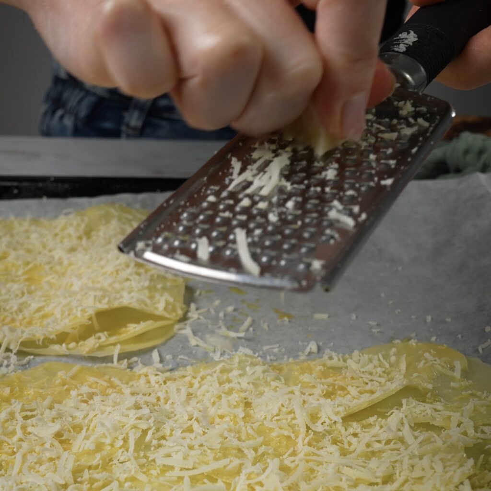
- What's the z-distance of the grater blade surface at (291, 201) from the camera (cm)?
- approx. 32.0 cm
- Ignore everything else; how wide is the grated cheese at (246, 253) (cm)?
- approx. 0.4 cm
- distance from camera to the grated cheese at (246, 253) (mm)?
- approx. 301 mm
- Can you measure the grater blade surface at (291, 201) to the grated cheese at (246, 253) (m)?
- approx. 0.029 m
